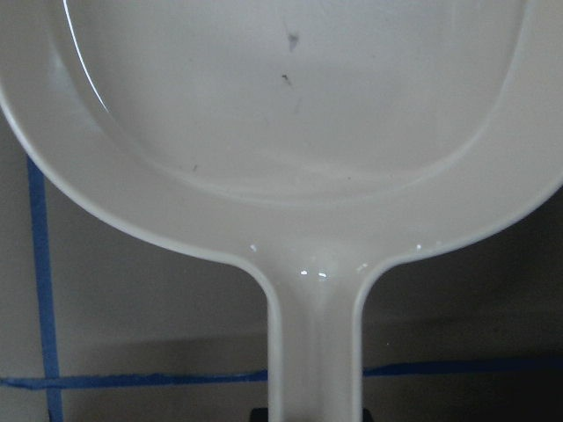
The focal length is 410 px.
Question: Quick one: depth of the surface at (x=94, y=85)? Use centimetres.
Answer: about 18.5 centimetres

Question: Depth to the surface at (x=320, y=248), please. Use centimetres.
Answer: about 16.7 centimetres

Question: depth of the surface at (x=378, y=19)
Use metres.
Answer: about 0.189 metres

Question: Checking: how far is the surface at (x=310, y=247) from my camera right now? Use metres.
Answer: about 0.168 metres

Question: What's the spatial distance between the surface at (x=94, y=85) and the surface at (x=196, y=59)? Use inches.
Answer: about 1.9 inches

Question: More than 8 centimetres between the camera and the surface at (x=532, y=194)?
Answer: yes

